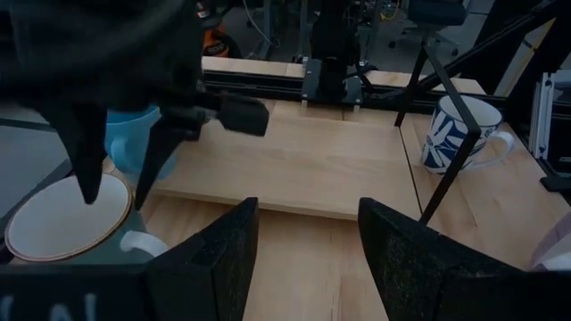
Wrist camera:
**If I want the fingers aimed exactly at the teal mug located at (64, 231), how do I shift them without going forward?**
Left by 193 millimeters, down by 77 millimeters

**In the direction the gripper is pointing, how far off is the light blue mug located at (129, 125)?**
203 millimeters

**Lateral offset direction of the light blue mug located at (129, 125) relative to the TCP: left or right?**
Left

**How far does the TCP still need to travel forward to reach the level of the teal mug located at (64, 231)?**
104 millimeters

